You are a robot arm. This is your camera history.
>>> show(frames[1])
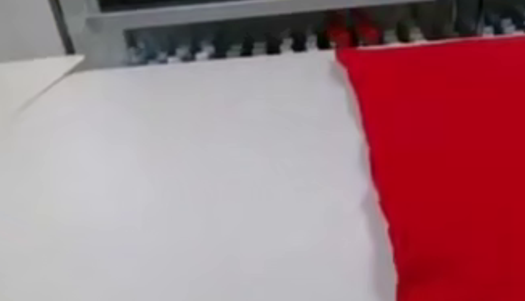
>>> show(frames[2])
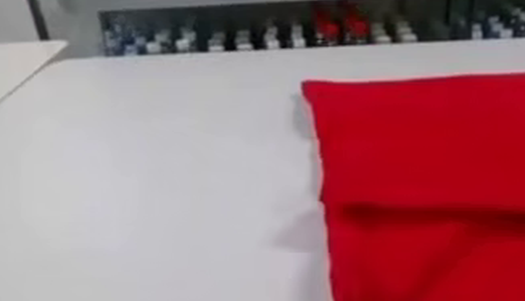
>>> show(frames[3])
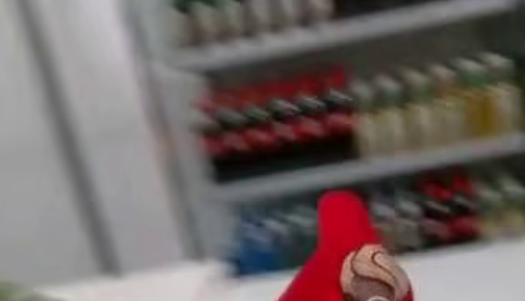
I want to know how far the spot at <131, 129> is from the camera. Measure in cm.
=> about 215.3 cm
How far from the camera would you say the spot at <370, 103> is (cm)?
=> about 138.0 cm
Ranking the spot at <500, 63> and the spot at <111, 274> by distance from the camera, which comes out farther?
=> the spot at <111, 274>
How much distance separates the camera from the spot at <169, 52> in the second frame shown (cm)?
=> about 143.9 cm
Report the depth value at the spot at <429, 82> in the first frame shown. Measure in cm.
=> about 49.3 cm
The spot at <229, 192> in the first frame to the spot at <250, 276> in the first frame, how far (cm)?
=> about 9.5 cm
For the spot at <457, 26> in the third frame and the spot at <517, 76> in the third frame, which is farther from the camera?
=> the spot at <457, 26> in the third frame
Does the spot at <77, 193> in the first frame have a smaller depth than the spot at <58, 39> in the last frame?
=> yes
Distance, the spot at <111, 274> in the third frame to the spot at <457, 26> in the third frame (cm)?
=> about 166.3 cm
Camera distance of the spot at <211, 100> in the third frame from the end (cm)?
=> about 53.7 cm
